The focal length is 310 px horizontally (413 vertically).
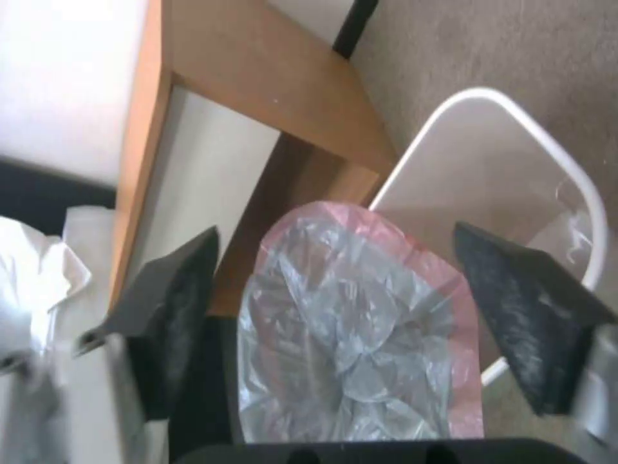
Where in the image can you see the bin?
(508, 194)

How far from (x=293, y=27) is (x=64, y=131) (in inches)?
20.83

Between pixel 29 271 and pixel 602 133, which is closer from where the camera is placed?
pixel 602 133

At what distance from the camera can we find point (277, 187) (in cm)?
85.1

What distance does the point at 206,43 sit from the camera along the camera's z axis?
423 mm

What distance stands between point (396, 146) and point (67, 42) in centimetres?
64.9

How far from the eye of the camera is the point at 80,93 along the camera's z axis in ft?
2.100

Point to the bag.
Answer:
(358, 329)

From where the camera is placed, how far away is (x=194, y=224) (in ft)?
1.628

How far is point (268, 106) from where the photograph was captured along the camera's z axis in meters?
0.428

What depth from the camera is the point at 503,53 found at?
1.561 ft

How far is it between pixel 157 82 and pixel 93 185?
1.848 feet

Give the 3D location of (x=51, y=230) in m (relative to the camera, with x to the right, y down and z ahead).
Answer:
(-0.606, 0.001, 0.722)

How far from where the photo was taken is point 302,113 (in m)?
0.476

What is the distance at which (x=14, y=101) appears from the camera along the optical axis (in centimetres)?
61.5

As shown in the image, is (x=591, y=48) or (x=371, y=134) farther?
(x=371, y=134)

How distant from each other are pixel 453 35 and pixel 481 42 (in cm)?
5.8

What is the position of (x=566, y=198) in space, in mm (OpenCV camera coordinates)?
(322, -29, 386)
